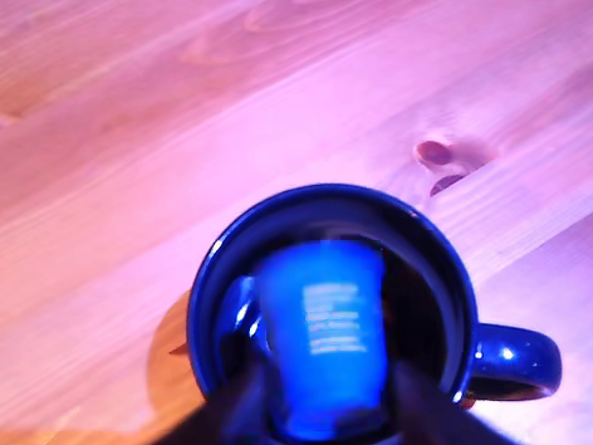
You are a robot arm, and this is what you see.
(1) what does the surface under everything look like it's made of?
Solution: it looks like it's made of wood.
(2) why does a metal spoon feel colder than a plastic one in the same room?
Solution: metal conducts heat away from your hand faster than plastic does.
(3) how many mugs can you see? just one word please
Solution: one
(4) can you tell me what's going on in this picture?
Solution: a gripper is holding a blue capsule with pale printing on it over a dark blue mug that sits on a wooden table.
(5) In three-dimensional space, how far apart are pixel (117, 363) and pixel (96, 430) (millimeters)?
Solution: 28
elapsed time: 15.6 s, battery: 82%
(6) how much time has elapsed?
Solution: 15.6 seconds
